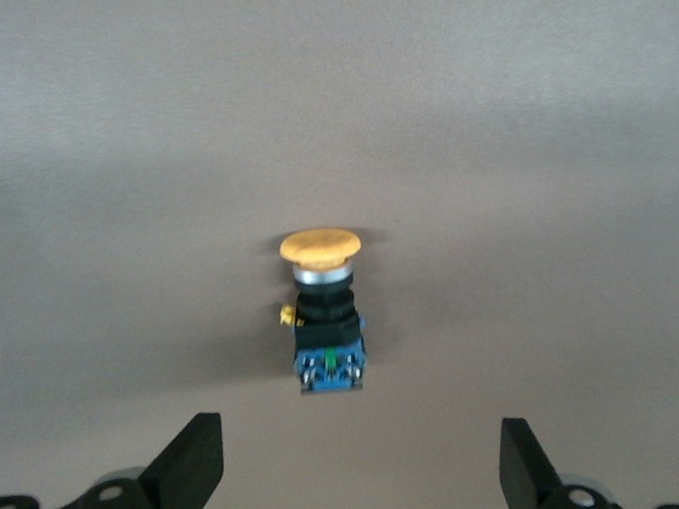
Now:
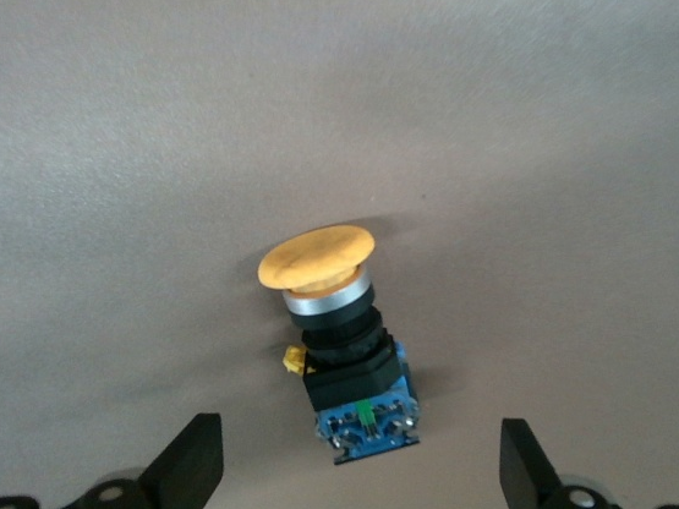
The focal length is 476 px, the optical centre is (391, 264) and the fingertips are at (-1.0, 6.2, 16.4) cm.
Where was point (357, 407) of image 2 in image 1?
[325, 353]
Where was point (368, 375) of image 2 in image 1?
[339, 331]
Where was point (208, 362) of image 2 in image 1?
[220, 305]
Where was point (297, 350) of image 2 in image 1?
[291, 308]
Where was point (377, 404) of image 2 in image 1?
[339, 353]
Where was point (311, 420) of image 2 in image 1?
[290, 357]
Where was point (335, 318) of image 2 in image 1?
[325, 289]
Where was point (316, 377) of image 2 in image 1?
[303, 327]
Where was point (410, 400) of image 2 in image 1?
[362, 355]
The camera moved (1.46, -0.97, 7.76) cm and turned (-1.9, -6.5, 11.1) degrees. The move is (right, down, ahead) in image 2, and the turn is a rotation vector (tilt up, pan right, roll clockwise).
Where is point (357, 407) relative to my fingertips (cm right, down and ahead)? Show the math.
Same point in image 1: (325, 353)
Lens distortion: small
Corrected for the turn = (325, 353) rotated by (1.9, 6.5, -11.1) degrees = (396, 342)
Shift in y = 342 − 407 = -65 px
Pixels from centre = 342 − 264 = 78 px
Depth = (focal length × move down − pixels from centre × move ahead) / shift = (476 × (-0.97) − 78 × 7.76) / (-65) = (-461.72 − 605.28) / (-65) = -1067 / (-65) = 16.4 cm
Right of the camera = (x − centre x) × depth / focal length = (357 − 391) × 16.4 / 476 = -1.2 cm
Down from the camera = (y − centre y) × depth / focal length = (407 − 264) × 16.4 / 476 = 4.9 cm
Offset = (right, down, depth) − fingertips = (-1.2, 4.9, 16.4) − (-1.0, 6.2, 16.4) = (-0.2, -1.3, 0.0) cm
If I closed now, would that point be between the fingertips? maybe
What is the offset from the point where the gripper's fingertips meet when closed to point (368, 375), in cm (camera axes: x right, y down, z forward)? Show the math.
Same point in image 1: (339, 331)
Lens distortion: small
Corrected for the turn = (339, 331) rotated by (1.9, 6.5, -11.1) degrees = (405, 318)
Shift in y = 318 − 375 = -57 px
Pixels from centre = 318 − 264 = 54 px
Depth = (focal length × move down − pixels from centre × move ahead) / shift = (476 × (-0.97) − 54 × 7.76) / (-57) = (-461.72 − 419.04) / (-57) = -880.76 / (-57) = 15.5 cm
Right of the camera = (x − centre x) × depth / focal length = (368 − 391) × 15.5 / 476 = -0.7 cm
Down from the camera = (y − centre y) × depth / focal length = (375 − 264) × 15.5 / 476 = 3.6 cm
Offset = (right, down, depth) − fingertips = (-0.7, 3.6, 15.5) − (-1.0, 6.2, 16.4) = (0.3, -2.6, -0.9) cm
If I closed now, would that point be between the fingertips? no
